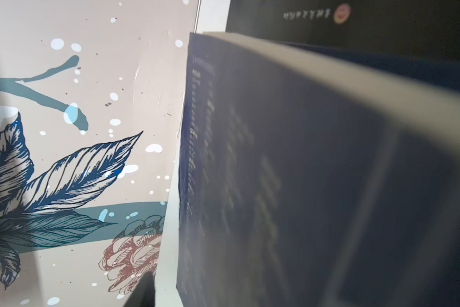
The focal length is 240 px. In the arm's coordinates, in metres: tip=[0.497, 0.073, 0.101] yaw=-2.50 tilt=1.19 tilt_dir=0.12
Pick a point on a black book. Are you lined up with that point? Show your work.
Black book: pixel (413, 9)
Going straight down, the gripper lands at: (283, 263)
Error right in the picture ≈ 0.049 m
Error up in the picture ≈ 0.089 m
Picture right, in the arm's axes = (cos(yaw), sin(yaw)) = (cos(-2.50), sin(-2.50)) = (-0.801, -0.598)
Picture up, in the arm's axes = (-sin(yaw), cos(yaw)) = (0.598, -0.801)
Move = error right · picture right + error up · picture up = 0.049 · (-0.801, -0.598) + 0.089 · (0.598, -0.801) = (0.014, -0.101) m
New position = tip + move = (0.497, 0.073) + (0.014, -0.101) = (0.511, -0.028) m
Distance to move = √(0.014² + (-0.101)²) = 0.102 m
Lined up (within 0.02 m)? 0.102 ≥ 0.02, so no
